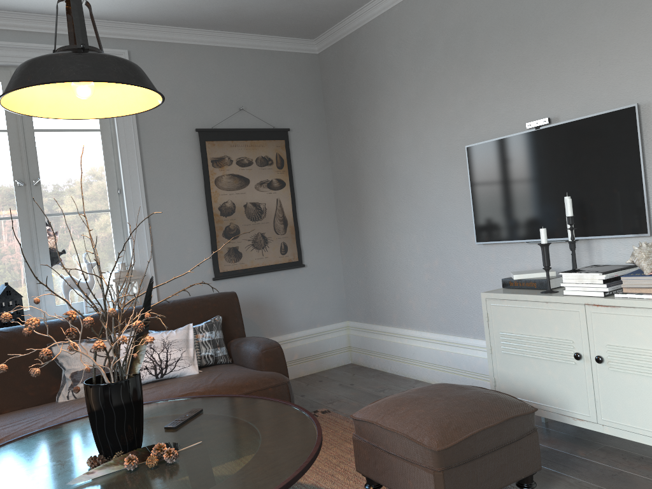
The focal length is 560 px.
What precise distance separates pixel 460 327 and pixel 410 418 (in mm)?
1725

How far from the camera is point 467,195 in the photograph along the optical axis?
140 inches

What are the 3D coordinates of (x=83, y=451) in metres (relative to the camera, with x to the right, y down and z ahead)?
(-0.85, 0.74, 1.97)

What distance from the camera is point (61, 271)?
3742 mm

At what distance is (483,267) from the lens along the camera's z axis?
3.50 m

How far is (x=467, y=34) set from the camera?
134 inches

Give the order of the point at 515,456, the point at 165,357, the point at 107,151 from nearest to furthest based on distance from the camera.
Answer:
the point at 515,456
the point at 165,357
the point at 107,151

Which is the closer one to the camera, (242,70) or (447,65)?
(447,65)

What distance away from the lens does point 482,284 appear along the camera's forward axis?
11.6 ft

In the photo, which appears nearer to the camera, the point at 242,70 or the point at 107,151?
the point at 107,151

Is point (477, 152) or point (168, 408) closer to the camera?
point (168, 408)

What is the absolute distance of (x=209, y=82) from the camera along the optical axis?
4.29 meters

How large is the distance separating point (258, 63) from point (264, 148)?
0.69 meters

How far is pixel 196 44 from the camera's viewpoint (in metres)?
4.25

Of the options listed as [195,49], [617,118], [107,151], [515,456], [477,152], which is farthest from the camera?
[195,49]

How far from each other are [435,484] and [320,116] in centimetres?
347

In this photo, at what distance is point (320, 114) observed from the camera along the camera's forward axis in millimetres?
4804

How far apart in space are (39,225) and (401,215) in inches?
96.7

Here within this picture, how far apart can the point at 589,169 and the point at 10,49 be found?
11.5 feet

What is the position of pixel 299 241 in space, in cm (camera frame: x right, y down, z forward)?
(-22, 1, 460)

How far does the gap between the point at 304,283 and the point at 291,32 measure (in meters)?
2.01

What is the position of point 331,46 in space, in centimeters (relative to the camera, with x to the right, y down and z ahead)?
(4, -159, 464)

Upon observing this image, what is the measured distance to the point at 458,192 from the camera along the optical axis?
3610 mm
